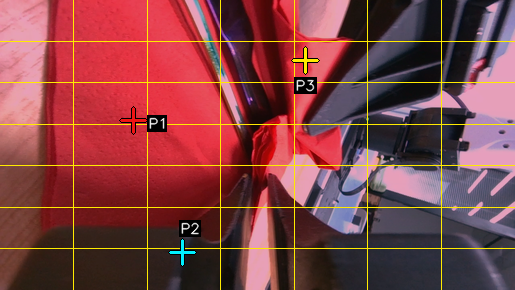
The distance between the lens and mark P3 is 13 centimetres.
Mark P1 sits 8 centimetres from the camera.
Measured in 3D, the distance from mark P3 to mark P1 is 8 centimetres.
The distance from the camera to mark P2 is 3 centimetres.
